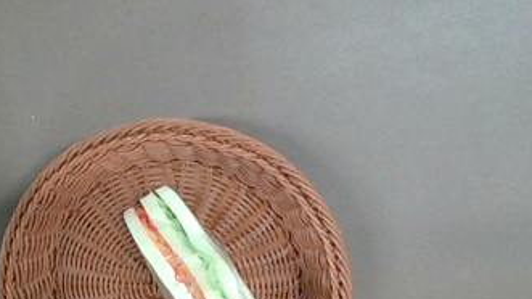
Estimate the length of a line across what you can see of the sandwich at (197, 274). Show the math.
Real size ≈ 5.5 cm
Edge pixels: (167, 297), (225, 254)
Size in the image = √((225 - 167)² + (297 - 254)²) = 72 px
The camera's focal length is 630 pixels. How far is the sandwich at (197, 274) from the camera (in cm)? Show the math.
Distance = focal length × real size / size in the image = 630 × 5.5 / 72 = 48.1 cm
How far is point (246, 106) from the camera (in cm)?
52.7
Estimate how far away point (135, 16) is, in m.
0.52
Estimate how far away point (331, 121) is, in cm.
52.4
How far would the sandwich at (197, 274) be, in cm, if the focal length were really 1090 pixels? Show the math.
Distance = focal length × real size / size in the image = 1090 × 5.5 / 72 = 83.3 cm
